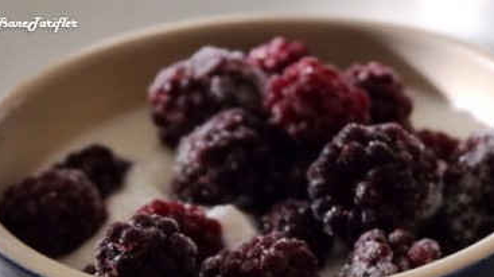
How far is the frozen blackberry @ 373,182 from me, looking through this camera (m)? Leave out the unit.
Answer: 0.299
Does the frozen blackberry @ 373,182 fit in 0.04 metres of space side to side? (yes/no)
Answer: yes
